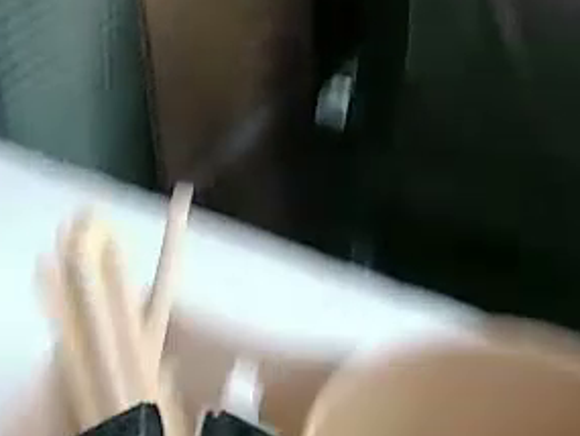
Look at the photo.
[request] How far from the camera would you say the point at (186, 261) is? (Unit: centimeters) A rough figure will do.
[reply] 49
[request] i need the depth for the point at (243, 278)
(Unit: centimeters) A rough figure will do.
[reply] 48
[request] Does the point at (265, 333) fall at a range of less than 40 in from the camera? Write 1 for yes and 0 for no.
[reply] 1
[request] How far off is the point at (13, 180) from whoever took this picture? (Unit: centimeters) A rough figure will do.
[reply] 54
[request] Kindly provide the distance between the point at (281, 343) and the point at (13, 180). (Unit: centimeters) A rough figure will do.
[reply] 20
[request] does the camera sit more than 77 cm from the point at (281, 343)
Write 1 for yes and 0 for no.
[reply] 0
